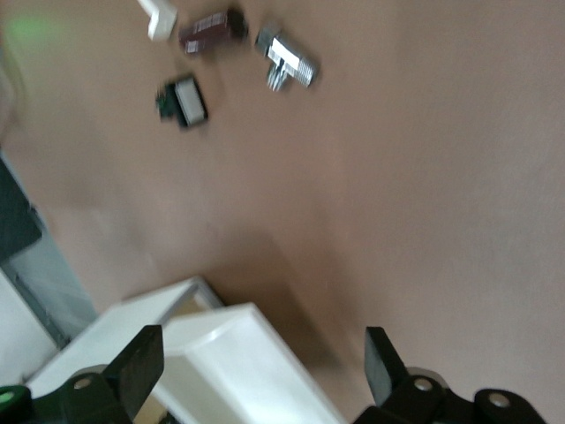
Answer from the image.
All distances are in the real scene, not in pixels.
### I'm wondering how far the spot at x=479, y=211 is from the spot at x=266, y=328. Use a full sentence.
The Euclidean distance from the spot at x=266, y=328 to the spot at x=479, y=211 measures 24.5 cm.

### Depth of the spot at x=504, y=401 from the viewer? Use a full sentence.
The picture puts the spot at x=504, y=401 at a depth of 9.4 cm.

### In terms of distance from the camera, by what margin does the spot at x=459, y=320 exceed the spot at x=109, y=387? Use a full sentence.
Along the optical axis, the spot at x=459, y=320 lies beyond the spot at x=109, y=387 by 26.0 cm.

